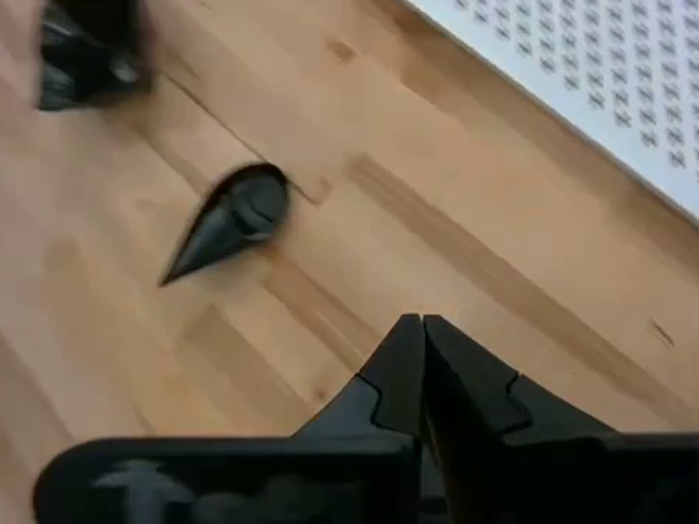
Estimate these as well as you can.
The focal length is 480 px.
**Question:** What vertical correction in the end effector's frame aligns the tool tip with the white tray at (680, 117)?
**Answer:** Up: 4.1cm.

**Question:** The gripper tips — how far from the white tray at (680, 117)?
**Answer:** 19.3cm.

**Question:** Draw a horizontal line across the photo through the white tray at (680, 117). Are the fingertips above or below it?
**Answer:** Below.

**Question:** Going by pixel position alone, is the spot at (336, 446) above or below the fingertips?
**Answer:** Below.

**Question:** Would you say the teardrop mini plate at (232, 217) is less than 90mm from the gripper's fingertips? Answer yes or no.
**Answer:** No.

